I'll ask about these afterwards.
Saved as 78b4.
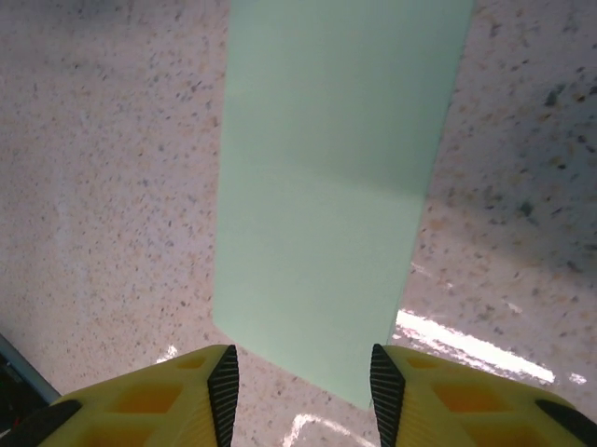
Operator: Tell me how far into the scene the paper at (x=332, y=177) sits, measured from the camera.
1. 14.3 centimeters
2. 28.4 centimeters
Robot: 1.
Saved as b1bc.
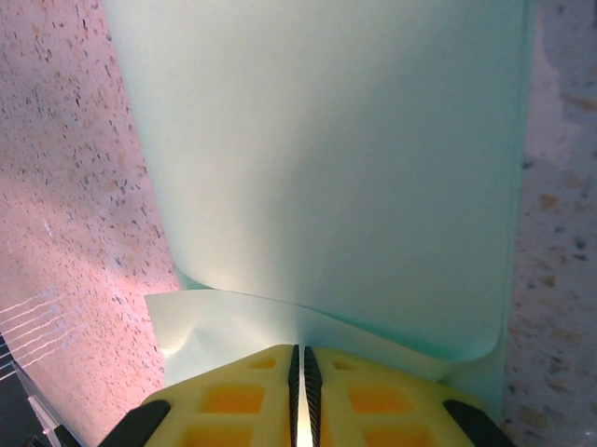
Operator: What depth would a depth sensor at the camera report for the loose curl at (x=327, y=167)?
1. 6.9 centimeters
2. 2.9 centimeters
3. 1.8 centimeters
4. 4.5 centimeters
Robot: 1.
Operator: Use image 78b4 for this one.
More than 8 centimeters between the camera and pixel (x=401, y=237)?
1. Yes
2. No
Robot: 1.
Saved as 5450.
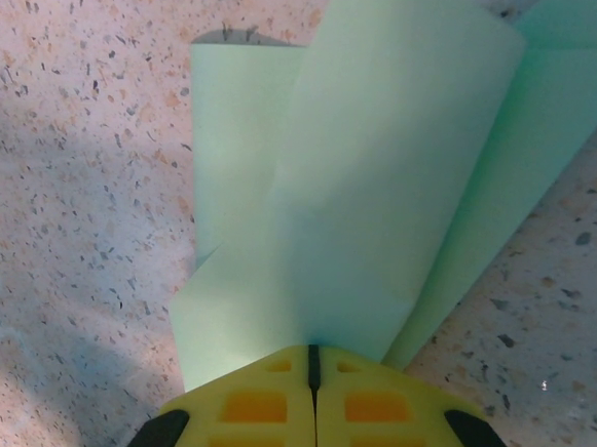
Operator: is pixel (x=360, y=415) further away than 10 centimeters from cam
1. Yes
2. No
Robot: 2.
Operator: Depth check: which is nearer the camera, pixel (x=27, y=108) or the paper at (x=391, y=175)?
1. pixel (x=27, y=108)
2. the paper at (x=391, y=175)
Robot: 2.
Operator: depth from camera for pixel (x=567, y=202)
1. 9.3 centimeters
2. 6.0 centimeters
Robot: 2.
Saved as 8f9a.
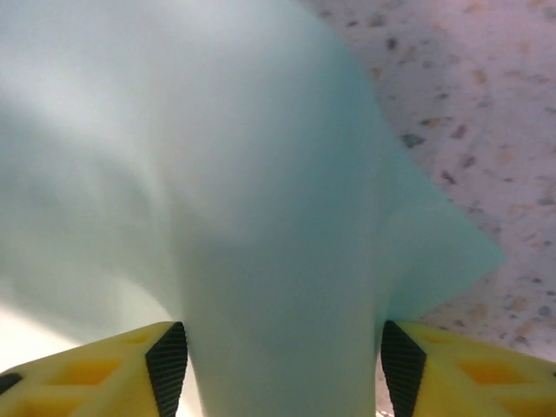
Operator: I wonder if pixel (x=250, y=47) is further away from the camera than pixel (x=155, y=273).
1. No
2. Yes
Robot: 1.
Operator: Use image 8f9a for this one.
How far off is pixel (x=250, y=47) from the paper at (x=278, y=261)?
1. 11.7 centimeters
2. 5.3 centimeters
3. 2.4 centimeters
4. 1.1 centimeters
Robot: 2.
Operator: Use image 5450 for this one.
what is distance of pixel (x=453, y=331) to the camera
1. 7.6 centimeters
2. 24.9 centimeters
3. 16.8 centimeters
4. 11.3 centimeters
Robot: 1.
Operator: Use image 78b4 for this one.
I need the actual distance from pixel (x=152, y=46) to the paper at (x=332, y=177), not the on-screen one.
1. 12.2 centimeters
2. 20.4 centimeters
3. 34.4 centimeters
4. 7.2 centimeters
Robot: 1.
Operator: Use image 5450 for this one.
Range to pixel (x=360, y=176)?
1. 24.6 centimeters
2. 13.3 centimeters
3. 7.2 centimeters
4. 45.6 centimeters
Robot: 3.
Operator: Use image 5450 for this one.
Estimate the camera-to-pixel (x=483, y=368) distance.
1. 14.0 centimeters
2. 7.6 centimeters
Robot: 2.
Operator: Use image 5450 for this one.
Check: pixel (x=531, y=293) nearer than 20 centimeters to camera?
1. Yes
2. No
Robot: 1.
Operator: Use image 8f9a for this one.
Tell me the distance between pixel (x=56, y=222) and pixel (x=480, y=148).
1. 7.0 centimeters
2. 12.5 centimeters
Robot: 2.
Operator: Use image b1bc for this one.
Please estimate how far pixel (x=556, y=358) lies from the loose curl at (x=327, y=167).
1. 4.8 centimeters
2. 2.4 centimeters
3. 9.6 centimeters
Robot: 1.
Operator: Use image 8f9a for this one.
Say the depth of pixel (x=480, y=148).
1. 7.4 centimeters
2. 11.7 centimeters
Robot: 1.
